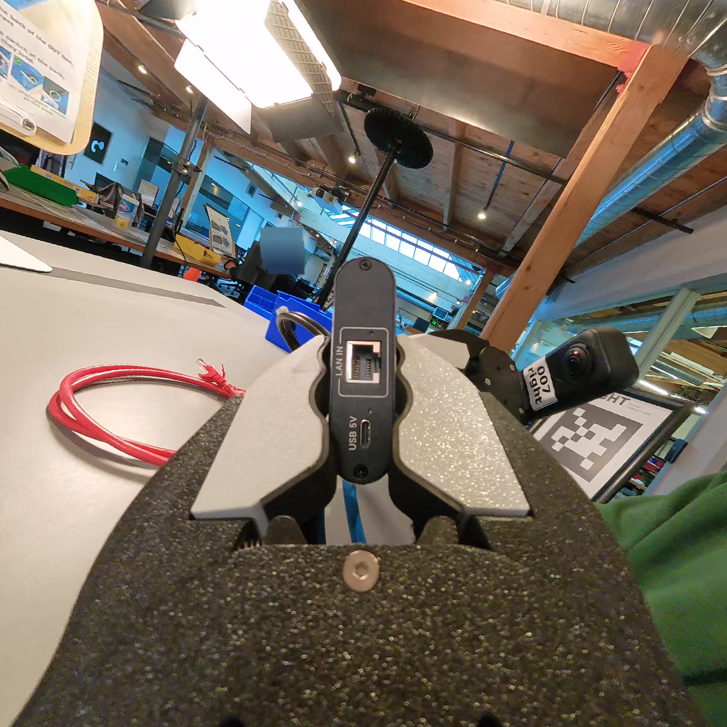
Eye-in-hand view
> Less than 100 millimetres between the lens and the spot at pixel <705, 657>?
no
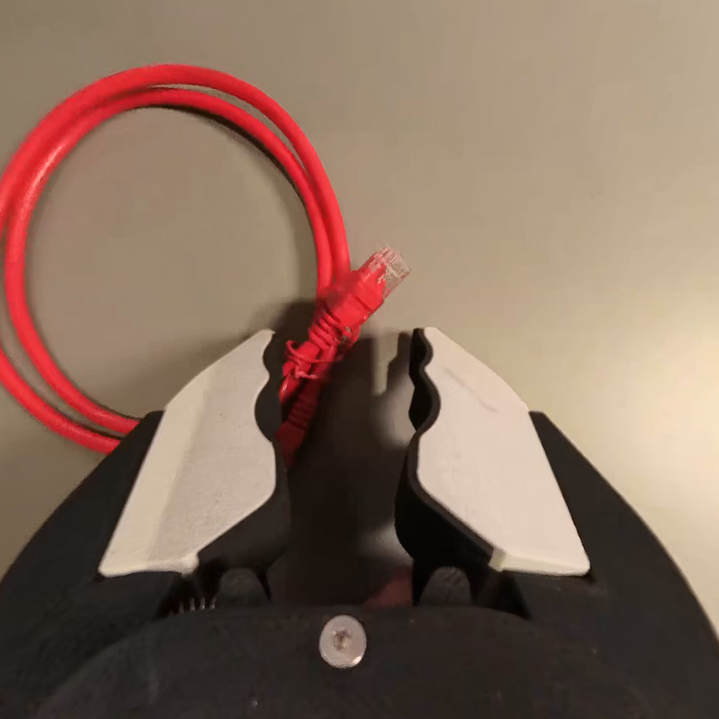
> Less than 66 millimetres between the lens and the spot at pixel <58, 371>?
no
